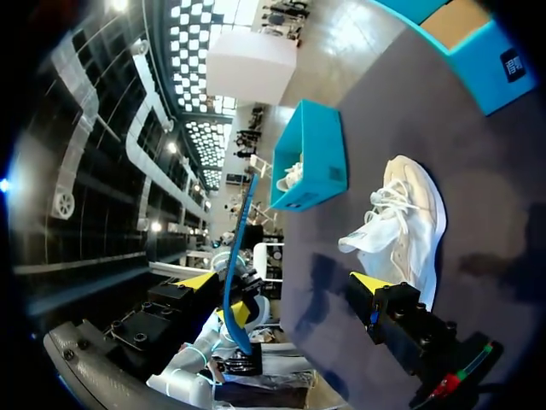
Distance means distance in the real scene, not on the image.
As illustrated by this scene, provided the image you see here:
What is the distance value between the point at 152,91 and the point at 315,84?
5.566 meters

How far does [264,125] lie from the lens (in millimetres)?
6574

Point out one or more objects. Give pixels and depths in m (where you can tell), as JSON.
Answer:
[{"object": "shoe", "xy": [401, 225], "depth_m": 0.199}, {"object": "insole", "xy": [231, 278]}]

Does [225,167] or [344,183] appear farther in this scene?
[225,167]

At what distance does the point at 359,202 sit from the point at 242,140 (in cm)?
747.5

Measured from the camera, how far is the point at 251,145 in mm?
7108

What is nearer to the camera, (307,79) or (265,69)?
(307,79)

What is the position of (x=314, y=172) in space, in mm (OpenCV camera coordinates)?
(77, -98, 456)

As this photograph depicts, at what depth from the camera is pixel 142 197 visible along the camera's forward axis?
5.138 metres

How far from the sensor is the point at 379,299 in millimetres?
67

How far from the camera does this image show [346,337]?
1.222 feet

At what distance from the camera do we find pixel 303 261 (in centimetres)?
73.0

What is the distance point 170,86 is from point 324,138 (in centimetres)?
761.6

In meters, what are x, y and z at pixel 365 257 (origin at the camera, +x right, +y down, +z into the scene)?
(0.123, 0.072, 0.248)

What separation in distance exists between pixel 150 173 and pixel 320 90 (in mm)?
6242

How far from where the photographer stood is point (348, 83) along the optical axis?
173.1cm

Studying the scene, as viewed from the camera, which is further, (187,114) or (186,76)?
(187,114)

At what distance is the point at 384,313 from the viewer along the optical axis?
0.199 ft
